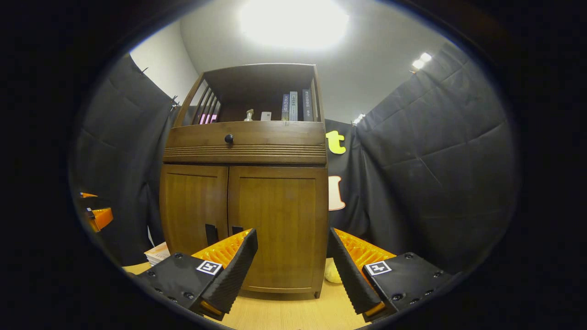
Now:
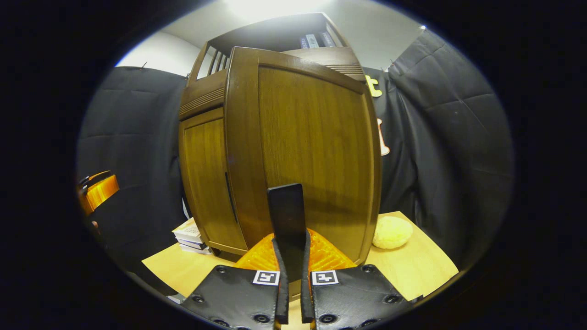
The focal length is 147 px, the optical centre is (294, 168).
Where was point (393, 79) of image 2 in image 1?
[359, 134]
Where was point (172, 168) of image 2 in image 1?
[143, 193]
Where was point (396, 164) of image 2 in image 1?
[351, 216]
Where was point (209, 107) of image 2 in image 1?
[193, 161]
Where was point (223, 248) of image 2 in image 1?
hidden
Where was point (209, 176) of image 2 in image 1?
[186, 221]
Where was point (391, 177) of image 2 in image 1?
[345, 227]
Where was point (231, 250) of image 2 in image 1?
hidden
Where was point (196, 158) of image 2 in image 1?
[176, 203]
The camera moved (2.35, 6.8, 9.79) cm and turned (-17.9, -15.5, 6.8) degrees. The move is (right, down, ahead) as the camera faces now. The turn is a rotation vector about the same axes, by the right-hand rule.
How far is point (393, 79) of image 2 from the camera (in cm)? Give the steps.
Same point in image 1: (359, 134)
Lens distortion: too large to triangulate
Depth by eye ≈ 78.1 cm
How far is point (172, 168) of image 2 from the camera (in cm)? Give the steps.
Same point in image 1: (143, 193)
Lens distortion: too large to triangulate
Depth by eye ≈ 67.9 cm
